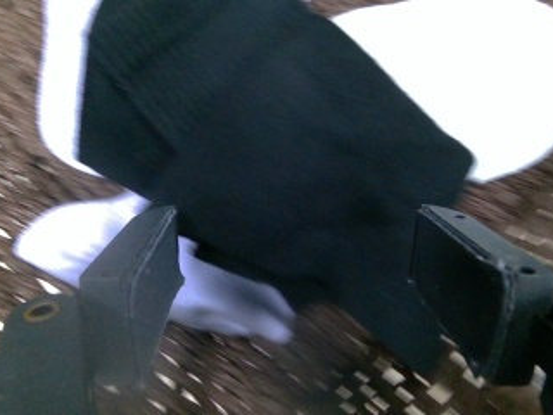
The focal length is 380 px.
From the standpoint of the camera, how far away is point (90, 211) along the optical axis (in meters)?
0.128

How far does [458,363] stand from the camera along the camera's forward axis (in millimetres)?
140

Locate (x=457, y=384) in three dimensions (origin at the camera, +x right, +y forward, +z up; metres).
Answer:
(0.065, 0.137, -0.064)

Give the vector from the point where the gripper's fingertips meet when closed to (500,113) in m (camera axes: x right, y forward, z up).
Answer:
(0.088, 0.045, 0.045)

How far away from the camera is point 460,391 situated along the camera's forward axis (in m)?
0.134

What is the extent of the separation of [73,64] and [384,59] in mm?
128

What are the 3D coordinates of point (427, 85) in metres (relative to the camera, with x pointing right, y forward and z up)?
(0.062, 0.157, 0.050)

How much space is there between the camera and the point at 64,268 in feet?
0.398

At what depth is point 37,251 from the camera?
11.9 centimetres

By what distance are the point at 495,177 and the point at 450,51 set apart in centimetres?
6.0

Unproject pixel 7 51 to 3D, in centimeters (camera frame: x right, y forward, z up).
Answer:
(-11.7, 15.7, 6.8)

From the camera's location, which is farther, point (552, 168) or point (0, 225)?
point (552, 168)

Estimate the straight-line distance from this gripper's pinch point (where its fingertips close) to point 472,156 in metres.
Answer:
0.099

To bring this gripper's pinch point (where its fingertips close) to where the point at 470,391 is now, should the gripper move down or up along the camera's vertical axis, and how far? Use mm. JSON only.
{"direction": "down", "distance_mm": 57}

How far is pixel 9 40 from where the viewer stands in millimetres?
156

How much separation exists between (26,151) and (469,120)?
197 mm

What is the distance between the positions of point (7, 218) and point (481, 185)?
0.638 feet

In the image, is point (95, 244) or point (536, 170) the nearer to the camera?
point (95, 244)

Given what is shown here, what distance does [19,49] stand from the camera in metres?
0.157

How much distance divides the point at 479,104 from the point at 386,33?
0.048 metres

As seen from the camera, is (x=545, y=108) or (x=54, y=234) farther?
(x=545, y=108)

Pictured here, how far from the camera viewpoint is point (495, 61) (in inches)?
6.02

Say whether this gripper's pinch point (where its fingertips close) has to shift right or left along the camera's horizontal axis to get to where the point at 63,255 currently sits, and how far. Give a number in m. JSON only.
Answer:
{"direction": "left", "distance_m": 0.075}

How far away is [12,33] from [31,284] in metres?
0.113

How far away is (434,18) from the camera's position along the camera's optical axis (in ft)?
0.500
